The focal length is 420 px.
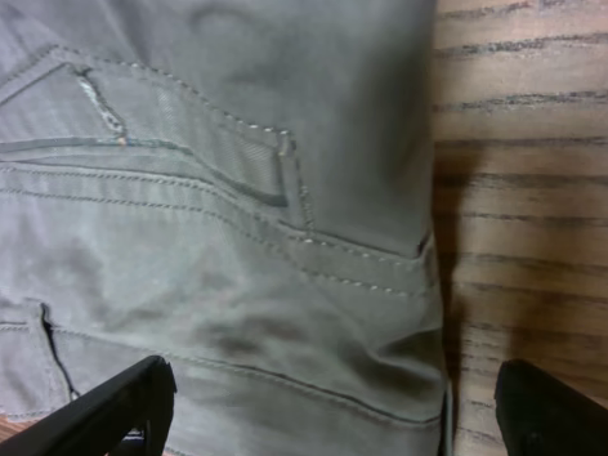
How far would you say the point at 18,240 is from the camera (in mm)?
158

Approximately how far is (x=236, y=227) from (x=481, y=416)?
8.2cm

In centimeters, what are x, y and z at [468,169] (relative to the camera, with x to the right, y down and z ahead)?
(4.0, -1.4, 9.8)

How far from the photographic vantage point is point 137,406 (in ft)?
0.267

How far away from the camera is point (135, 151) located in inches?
5.03

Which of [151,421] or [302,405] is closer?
[151,421]

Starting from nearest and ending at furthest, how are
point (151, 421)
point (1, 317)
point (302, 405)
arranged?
1. point (151, 421)
2. point (302, 405)
3. point (1, 317)

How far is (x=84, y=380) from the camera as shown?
0.157 metres

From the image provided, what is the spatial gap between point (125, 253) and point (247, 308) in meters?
0.047

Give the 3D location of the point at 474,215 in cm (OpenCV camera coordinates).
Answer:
(4.2, -0.3, 9.9)

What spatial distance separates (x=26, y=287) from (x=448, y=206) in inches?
6.02

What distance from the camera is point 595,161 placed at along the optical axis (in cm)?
8.7

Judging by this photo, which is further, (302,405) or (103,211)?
(103,211)

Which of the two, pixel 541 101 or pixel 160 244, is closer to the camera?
pixel 541 101

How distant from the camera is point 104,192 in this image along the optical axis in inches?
5.36

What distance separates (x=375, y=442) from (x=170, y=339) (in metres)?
0.069

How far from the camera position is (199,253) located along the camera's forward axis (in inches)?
4.92

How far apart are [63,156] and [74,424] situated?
101mm

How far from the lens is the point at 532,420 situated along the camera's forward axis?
0.246 feet

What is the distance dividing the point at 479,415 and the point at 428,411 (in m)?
0.015

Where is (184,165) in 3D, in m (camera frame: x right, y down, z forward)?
(-0.033, -0.018, 0.121)

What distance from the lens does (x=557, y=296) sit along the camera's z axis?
0.094 m

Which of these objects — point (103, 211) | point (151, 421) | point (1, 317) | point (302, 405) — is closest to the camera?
point (151, 421)
